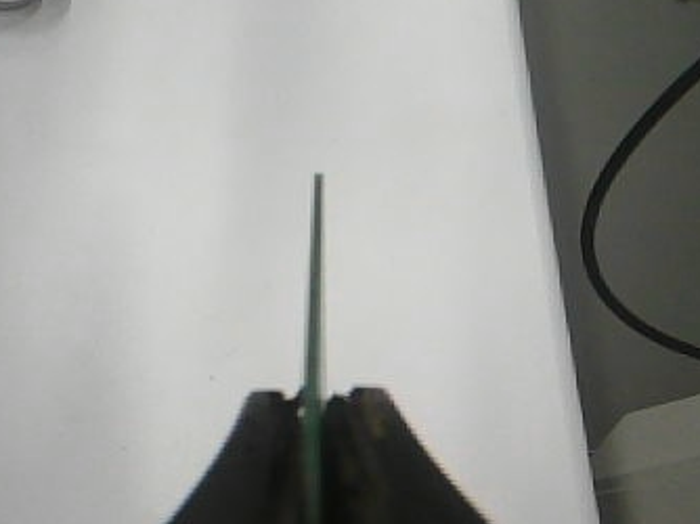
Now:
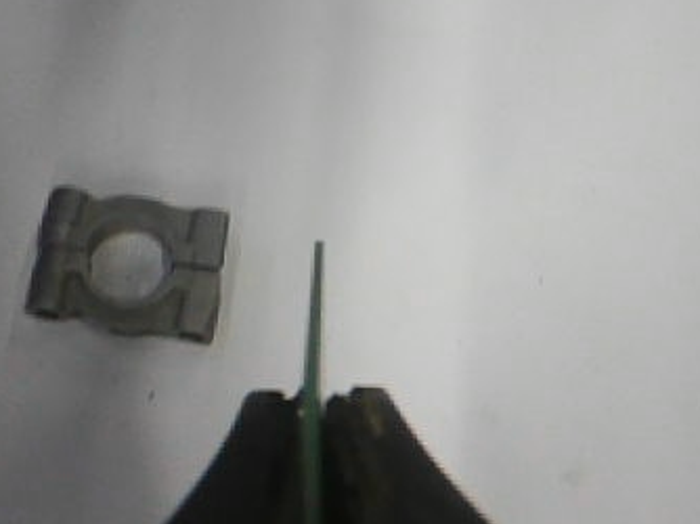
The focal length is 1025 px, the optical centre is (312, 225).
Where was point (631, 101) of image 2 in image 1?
[302, 197]
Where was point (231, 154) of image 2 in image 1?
out of view
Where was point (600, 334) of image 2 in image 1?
hidden
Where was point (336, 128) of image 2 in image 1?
[5, 245]
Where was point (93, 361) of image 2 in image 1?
out of view
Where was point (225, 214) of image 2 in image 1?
out of view
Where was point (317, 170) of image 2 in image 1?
out of view
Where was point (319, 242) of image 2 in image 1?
out of view
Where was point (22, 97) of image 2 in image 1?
out of view
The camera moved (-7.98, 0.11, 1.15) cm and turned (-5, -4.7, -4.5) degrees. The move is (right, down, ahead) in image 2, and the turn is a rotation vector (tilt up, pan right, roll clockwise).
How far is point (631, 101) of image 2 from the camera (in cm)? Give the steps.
Same point in image 1: (302, 197)
Lens distortion: small
With the camera's turn undone = (302, 197) rotated by (5, 4.7, 4.5) degrees = (392, 110)
Parallax in x = 392 − 631 = -239 px
Pixels from centre = 392 − 312 = 80 px
Depth = (focal length × move right − pixels from centre × move ahead) / parallax = (1025 × (-7.98) − 80 × 1.15) / (-239) = (-8179.5 − 92) / (-239) = -8271.5 / (-239) = 34.6 cm
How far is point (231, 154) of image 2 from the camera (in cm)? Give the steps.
Same point in image 1: out of view, so can't triangulate
Depth by eye ≈ 32.6 cm
